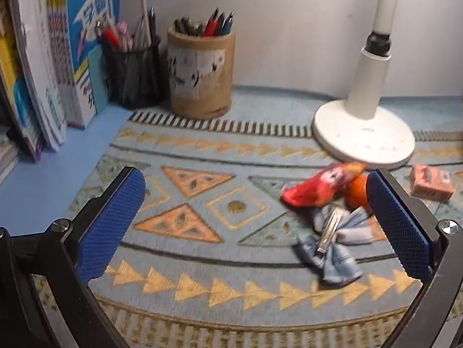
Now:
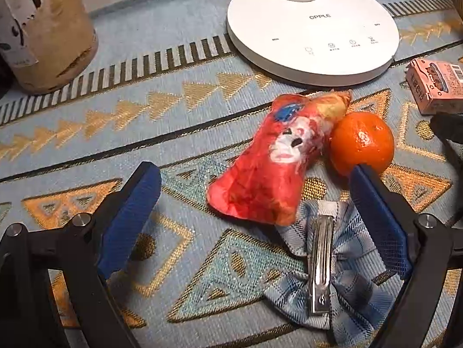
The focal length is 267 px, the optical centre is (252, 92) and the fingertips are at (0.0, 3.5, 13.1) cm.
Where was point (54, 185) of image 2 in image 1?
[190, 166]
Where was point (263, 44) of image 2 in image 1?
[330, 136]
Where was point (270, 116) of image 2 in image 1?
[323, 170]
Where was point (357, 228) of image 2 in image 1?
[356, 227]
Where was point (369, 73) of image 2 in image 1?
[385, 165]
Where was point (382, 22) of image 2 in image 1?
[406, 140]
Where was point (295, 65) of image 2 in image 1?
[344, 150]
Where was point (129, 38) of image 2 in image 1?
[251, 110]
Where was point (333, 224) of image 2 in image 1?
[340, 218]
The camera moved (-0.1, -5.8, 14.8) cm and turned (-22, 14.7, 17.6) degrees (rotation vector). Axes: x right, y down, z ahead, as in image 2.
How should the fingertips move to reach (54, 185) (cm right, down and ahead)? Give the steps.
Match in image 1: (190, 166)
Lens distortion: too large to triangulate
Estimated depth ≈ 13.4 cm
Right of the camera ≈ -13.3 cm
Down from the camera ≈ 6.2 cm
Offset = (right, down, depth) - fingertips = (-13.3, 6.2, 13.4) - (0.0, 3.5, 13.1) = (-13.3, 2.7, 0.3) cm
Is that point where the fingertips would close? no
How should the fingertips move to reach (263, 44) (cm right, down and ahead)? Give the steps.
Match in image 1: (330, 136)
Lens distortion: too large to triangulate
Estimated depth ≈ 19.6 cm
Right of the camera = (x - centre x) × depth / focal length = (263 - 252) × 19.6 / 267 = 0.8 cm
Down from the camera = (y - centre y) × depth / focal length = (44 - 92) × 19.6 / 267 = -3.5 cm
Offset = (right, down, depth) - fingertips = (0.8, -3.5, 19.6) - (0.0, 3.5, 13.1) = (0.8, -7.0, 6.5) cm
Is that point where the fingertips would close? no
